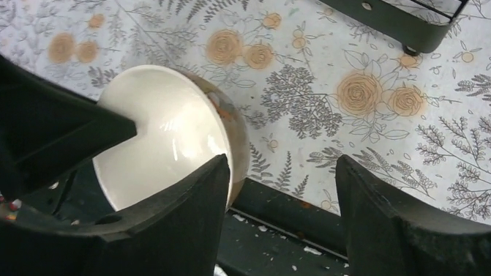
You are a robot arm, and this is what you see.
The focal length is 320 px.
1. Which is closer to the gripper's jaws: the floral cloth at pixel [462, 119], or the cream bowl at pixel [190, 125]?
the cream bowl
